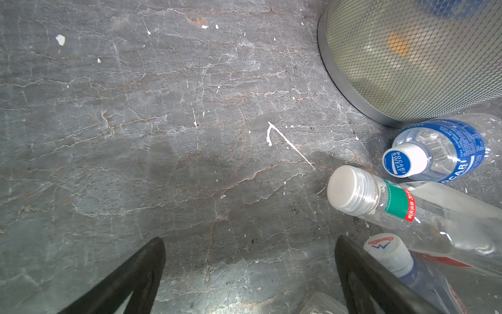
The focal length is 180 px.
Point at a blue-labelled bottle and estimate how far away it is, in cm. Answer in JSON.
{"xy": [440, 148], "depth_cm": 17.2}
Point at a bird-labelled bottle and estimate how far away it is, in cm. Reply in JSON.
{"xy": [447, 226], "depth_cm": 14.5}
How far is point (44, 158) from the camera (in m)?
0.130
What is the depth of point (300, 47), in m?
0.233
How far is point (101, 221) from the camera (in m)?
0.130
